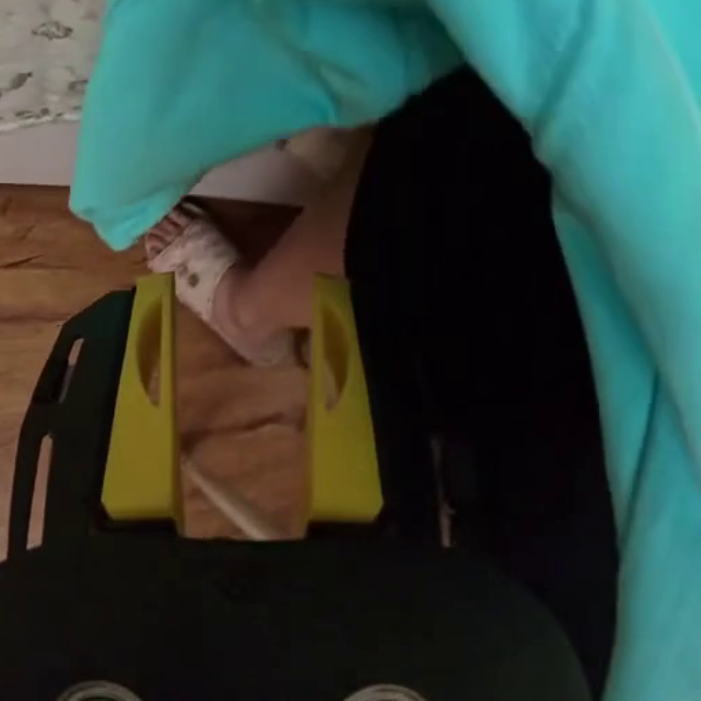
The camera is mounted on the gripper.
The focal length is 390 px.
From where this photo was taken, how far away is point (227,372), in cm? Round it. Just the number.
66

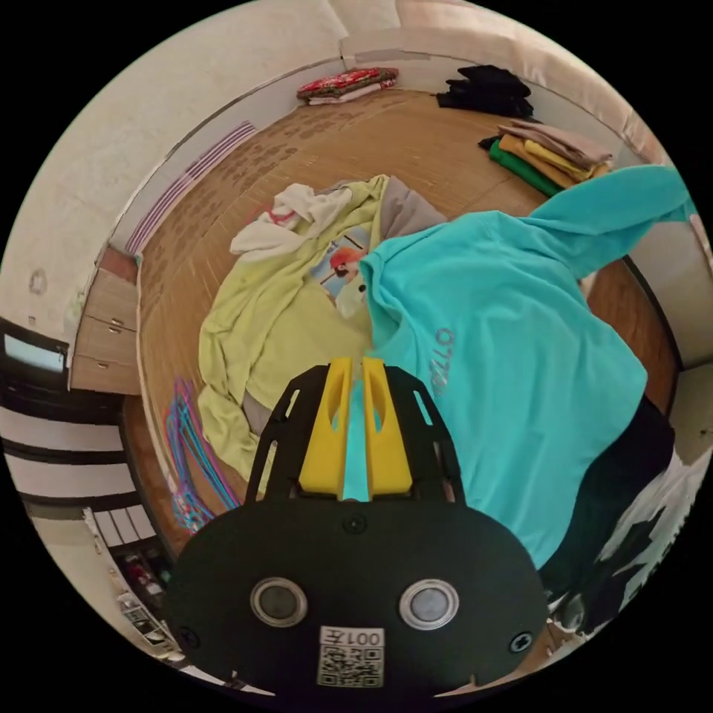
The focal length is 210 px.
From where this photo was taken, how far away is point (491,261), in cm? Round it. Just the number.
25

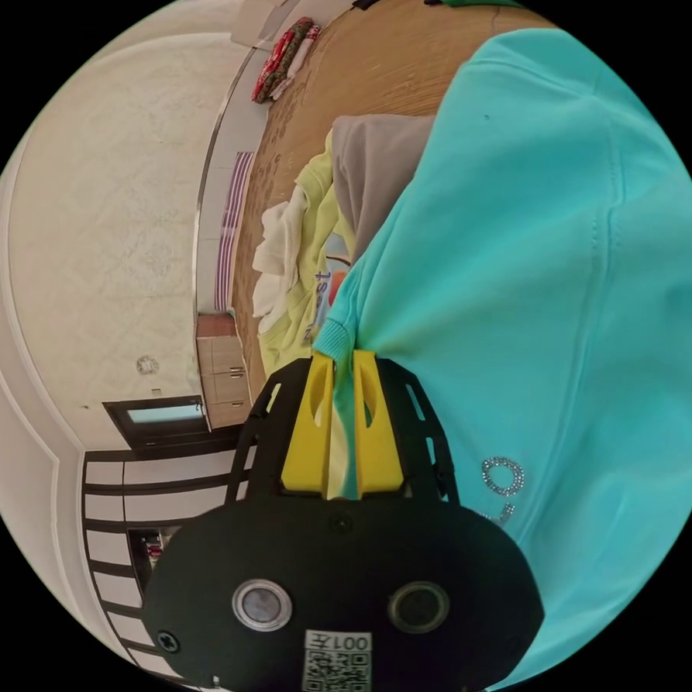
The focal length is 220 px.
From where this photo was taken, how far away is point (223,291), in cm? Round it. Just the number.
171

